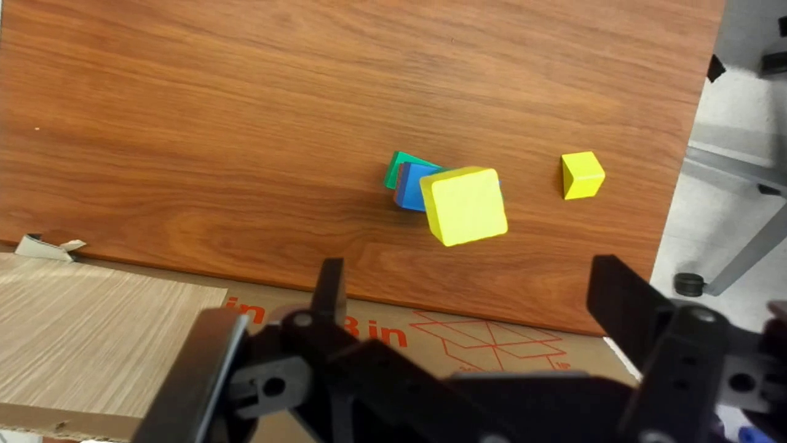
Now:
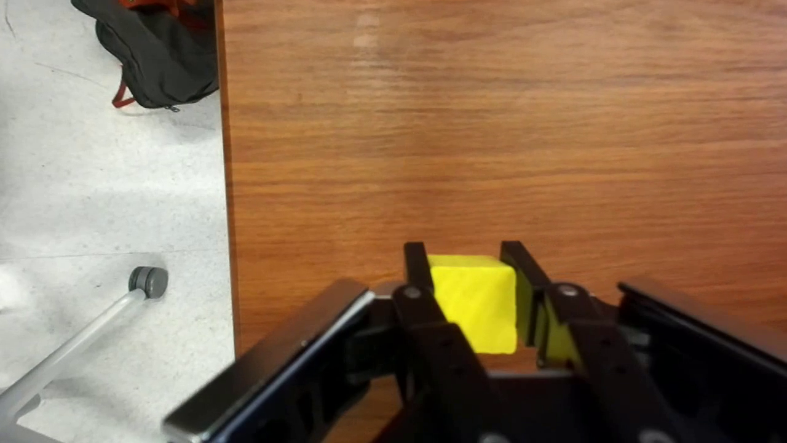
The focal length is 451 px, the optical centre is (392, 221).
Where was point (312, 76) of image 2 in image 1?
out of view
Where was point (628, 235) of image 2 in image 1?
[237, 132]
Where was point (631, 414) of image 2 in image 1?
on the gripper
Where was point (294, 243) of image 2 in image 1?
[33, 84]
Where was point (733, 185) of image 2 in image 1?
[302, 119]
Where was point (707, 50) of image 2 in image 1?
[303, 39]
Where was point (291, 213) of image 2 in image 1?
[34, 66]
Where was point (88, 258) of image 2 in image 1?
out of view
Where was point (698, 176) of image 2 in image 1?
[283, 109]
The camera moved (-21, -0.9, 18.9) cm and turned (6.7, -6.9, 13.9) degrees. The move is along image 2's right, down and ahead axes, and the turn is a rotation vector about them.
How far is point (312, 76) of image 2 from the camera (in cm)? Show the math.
Same point in image 1: out of view, so can't triangulate
Estimated depth ≈ 21.6 cm
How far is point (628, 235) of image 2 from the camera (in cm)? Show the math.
Same point in image 1: (237, 132)
Lens distortion: small
Corrected for the turn = (237, 132) rotated by (-6.7, 6.9, -13.9) degrees = (287, 219)
Parallax in x = 287 − 628 = -341 px
Pixels from centre = 287 − 392 = -105 px
Depth = (focal length × move right − pixels from centre × move ahead) / parallax = (451 × (-21) − (-105) × 18.9) / (-341) = (-9471 − (-1984.5)) / (-341) = -7486.5 / (-341) = 22.0 cm
